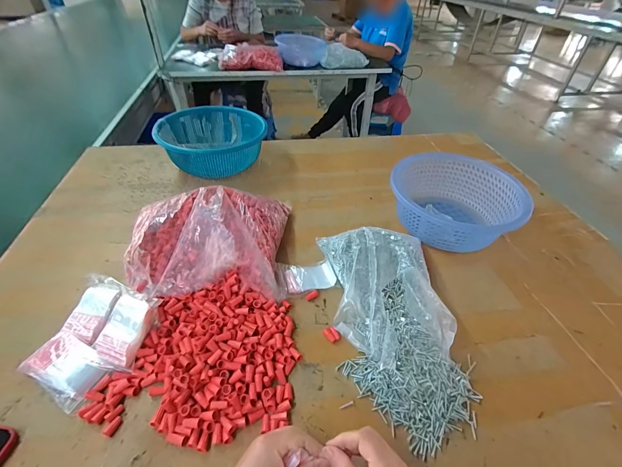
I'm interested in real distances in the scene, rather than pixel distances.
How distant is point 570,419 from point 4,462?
0.705m

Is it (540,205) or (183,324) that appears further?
(540,205)

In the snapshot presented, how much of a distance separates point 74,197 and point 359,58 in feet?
4.662

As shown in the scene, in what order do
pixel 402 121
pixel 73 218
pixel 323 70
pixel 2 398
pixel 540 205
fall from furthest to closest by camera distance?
pixel 402 121
pixel 323 70
pixel 540 205
pixel 73 218
pixel 2 398

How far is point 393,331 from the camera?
480mm

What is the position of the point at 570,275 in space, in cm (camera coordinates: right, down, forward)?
(51.3, 8.4, 60.9)

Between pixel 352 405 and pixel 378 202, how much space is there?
478 mm

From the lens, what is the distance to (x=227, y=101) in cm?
214.0

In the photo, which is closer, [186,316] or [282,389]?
[282,389]

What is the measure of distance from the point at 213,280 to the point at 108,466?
10.32 inches

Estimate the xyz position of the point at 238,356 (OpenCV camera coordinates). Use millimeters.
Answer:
(-103, 174, 437)

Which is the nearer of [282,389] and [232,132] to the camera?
[282,389]

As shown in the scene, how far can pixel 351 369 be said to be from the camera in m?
0.455

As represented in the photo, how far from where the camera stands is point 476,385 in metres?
0.445

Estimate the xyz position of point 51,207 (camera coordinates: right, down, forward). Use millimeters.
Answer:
(-588, -60, 700)

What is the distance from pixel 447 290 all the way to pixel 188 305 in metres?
0.460

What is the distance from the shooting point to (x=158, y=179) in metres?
0.809

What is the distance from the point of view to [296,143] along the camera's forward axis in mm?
975

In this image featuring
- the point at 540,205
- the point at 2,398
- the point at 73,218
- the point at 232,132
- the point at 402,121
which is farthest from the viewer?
the point at 402,121

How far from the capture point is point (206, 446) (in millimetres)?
375

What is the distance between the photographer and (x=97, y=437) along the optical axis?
0.381m

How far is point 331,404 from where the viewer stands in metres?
0.418

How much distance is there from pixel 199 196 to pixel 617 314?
31.03 inches
